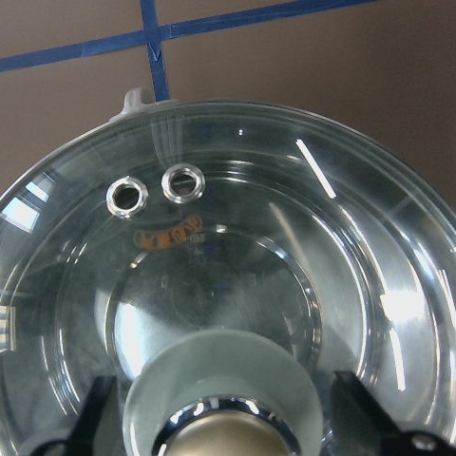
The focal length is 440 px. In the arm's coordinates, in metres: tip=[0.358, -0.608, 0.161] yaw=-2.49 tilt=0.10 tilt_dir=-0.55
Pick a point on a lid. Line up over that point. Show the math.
Lid: at (183, 218)
Spot straight below the gripper: (222, 390)
Error right in the picture ≈ -0.018 m
Error up in the picture ≈ 0.064 m
Picture right, in the arm's axes = (cos(yaw), sin(yaw)) = (cos(-2.49), sin(-2.49)) = (-0.795, -0.606)
Picture up, in the arm's axes = (-sin(yaw), cos(yaw)) = (0.606, -0.795)
Move = error right × picture right + error up × picture up = -0.018 × (-0.795, -0.606) + 0.064 × (0.606, -0.795) = (0.053, -0.040) m
New position = tip + move = (0.358, -0.608) + (0.053, -0.040) = (0.411, -0.648) m
Length of the move = √(0.053² + (-0.040)²) = 0.066 m
Lined up to begin with (within 0.02 m)? 0.066 ≥ 0.02, so no
